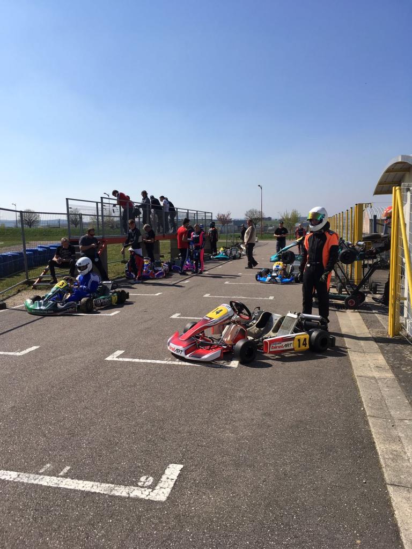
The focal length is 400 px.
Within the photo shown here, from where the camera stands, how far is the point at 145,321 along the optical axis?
7535 millimetres

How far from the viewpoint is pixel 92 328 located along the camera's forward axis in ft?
23.1

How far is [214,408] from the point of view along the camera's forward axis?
3.90 meters

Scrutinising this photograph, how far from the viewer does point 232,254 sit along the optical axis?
21406 mm

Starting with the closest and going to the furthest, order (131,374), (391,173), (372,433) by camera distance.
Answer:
1. (372,433)
2. (131,374)
3. (391,173)

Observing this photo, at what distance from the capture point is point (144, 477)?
281cm

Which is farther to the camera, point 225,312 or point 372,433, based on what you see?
point 225,312

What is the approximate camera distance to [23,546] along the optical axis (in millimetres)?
2238

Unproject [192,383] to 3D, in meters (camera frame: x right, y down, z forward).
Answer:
(-0.15, 1.25, 4.54)

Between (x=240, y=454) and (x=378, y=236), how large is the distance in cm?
792

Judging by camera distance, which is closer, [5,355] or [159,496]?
[159,496]

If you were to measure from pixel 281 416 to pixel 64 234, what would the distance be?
39.8 feet

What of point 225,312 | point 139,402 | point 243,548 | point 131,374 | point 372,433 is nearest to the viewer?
point 243,548

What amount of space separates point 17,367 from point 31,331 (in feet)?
6.43

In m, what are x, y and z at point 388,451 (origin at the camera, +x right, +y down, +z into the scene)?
(1.43, 1.40, 3.12)

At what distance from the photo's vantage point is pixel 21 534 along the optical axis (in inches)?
91.4

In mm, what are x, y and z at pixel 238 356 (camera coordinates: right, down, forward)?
(421, 1069, 5137)

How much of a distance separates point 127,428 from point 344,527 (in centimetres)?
191

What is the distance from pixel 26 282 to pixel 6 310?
3.20 meters

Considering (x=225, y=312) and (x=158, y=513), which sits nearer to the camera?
(x=158, y=513)

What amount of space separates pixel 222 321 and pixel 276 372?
1.10 meters

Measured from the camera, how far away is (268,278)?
1258 centimetres

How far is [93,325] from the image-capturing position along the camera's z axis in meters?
7.27
